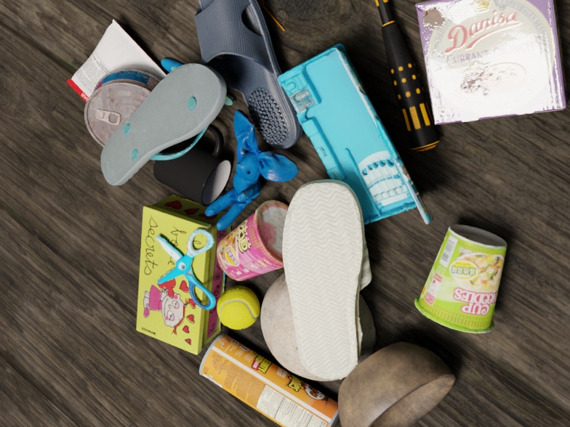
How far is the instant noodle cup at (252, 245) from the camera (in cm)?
95.7
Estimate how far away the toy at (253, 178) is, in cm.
92.7
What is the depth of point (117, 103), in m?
0.968
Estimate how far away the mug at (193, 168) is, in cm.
97.3
